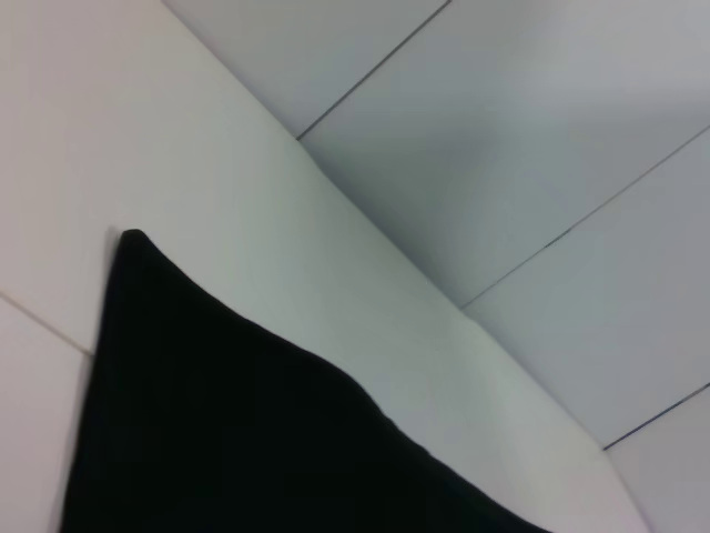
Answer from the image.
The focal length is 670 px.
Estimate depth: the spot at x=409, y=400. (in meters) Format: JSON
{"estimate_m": 0.587}
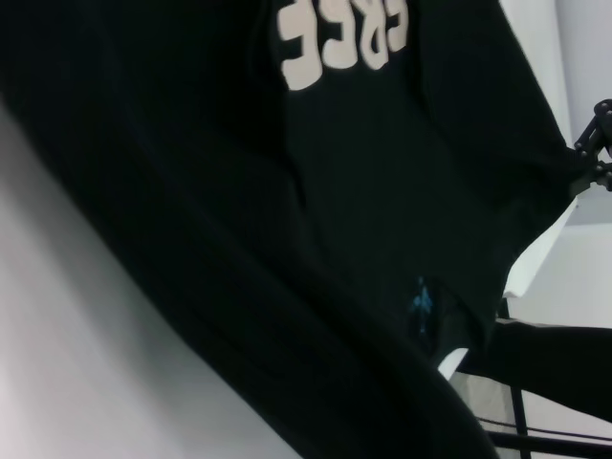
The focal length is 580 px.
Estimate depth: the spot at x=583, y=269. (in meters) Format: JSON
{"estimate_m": 1.503}
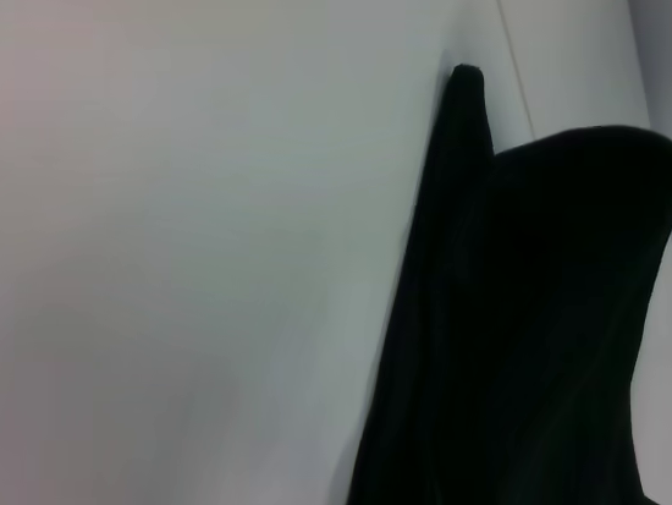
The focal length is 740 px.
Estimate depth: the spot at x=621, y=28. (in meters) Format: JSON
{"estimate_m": 0.820}
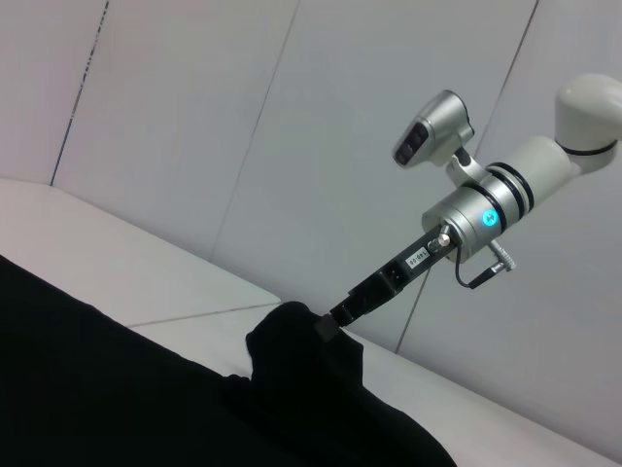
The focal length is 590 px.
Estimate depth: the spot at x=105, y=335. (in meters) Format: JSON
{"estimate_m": 0.584}
